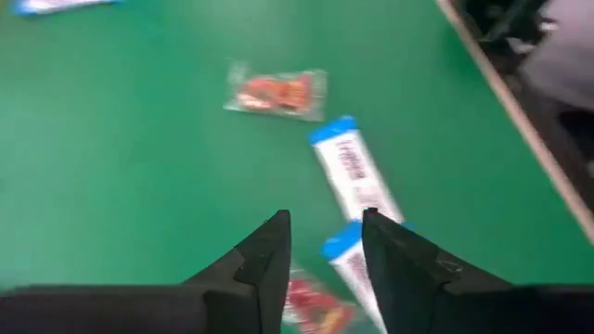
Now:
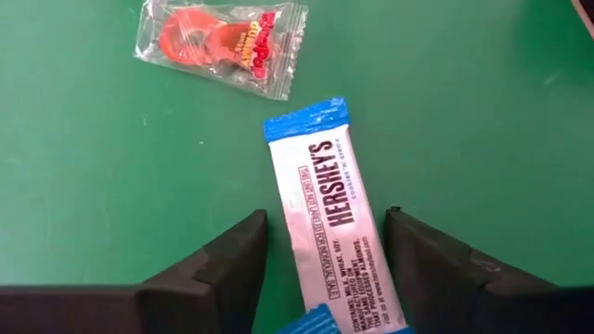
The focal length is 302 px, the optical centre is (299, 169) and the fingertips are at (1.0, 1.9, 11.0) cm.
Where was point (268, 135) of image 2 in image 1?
[316, 141]
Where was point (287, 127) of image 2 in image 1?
[324, 133]
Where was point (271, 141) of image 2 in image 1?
[316, 142]
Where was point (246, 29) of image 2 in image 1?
[292, 86]
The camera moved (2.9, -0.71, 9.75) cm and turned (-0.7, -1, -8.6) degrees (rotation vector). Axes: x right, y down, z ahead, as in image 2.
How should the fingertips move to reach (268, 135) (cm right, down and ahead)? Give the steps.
Match in image 1: (316, 141)
Lens distortion: small
Without the rotation = (316, 141) rotated by (0.7, 1, 8.6) degrees = (326, 141)
Parallax in x = 326 - 268 = 58 px
Pixels from centre = 326 - 299 = 27 px
Depth = (focal length × move right - pixels from centre × move ahead) / parallax = (302 × 2.9 - 27 × 9.75) / 58 = (875.8 - 263.25) / 58 = 612.55 / 58 = 10.6 cm
Right of the camera = (x - centre x) × depth / focal length = (268 - 299) × 10.6 / 302 = -1.1 cm
Down from the camera = (y - centre y) × depth / focal length = (135 - 169) × 10.6 / 302 = -1.2 cm
Offset = (right, down, depth) - fingertips = (-1.1, -1.2, 10.6) - (1.0, 1.9, 11.0) = (-2.1, -3.1, -0.4) cm
Between the fingers? no
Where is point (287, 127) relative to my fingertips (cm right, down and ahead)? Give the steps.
Match in image 1: (324, 133)
Lens distortion: small
Without the rotation = (324, 133) rotated by (0.7, 1, 8.6) degrees = (335, 134)
Parallax in x = 335 - 287 = 48 px
Pixels from centre = 335 - 299 = 36 px
Depth = (focal length × move right - pixels from centre × move ahead) / parallax = (302 × 2.9 - 36 × 9.75) / 48 = (875.8 - 351) / 48 = 524.8 / 48 = 10.9 cm
Right of the camera = (x - centre x) × depth / focal length = (287 - 299) × 10.9 / 302 = -0.4 cm
Down from the camera = (y - centre y) × depth / focal length = (127 - 169) × 10.9 / 302 = -1.5 cm
Offset = (right, down, depth) - fingertips = (-0.4, -1.5, 10.9) - (1.0, 1.9, 11.0) = (-1.4, -3.4, -0.1) cm
Between the fingers? no
